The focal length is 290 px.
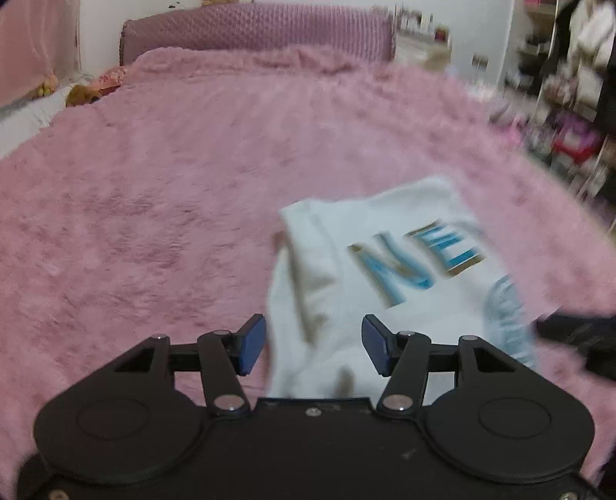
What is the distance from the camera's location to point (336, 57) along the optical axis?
1.317 m

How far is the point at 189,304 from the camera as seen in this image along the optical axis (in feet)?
0.856

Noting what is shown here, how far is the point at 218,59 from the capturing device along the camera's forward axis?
127.2 cm

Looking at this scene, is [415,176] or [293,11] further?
[293,11]

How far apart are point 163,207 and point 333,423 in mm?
383

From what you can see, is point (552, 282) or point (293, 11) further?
point (293, 11)

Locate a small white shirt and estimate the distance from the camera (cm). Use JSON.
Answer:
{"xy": [346, 262], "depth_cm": 29.4}

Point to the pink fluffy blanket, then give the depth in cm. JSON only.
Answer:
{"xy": [153, 192], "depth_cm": 38.4}

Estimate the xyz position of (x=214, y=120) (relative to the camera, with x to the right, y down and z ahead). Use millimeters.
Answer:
(-240, -330, 632)

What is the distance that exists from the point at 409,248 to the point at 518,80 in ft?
8.817

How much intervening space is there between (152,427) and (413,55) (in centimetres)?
230.6

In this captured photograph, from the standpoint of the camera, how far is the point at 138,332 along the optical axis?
0.743 feet

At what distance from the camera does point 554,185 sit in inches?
31.76

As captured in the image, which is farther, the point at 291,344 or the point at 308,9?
the point at 308,9

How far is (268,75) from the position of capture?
1.165 meters

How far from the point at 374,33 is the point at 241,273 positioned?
6.768 ft

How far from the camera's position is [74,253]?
27.9 centimetres

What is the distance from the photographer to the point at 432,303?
0.258 meters

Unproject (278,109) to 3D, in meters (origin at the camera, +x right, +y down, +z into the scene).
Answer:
(-0.090, -0.400, 0.728)
